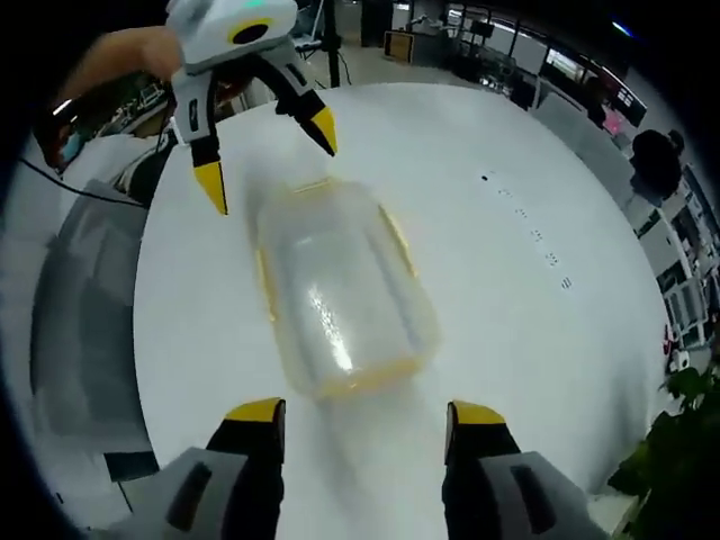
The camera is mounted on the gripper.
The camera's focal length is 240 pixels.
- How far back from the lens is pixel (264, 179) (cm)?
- about 31.5 cm
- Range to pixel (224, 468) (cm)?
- about 4.2 cm
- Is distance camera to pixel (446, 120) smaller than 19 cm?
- no
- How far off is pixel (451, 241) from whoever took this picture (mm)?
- about 270 mm
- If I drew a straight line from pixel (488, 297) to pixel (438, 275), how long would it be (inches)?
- about 2.6 in
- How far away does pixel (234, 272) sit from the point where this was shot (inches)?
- about 9.8 in
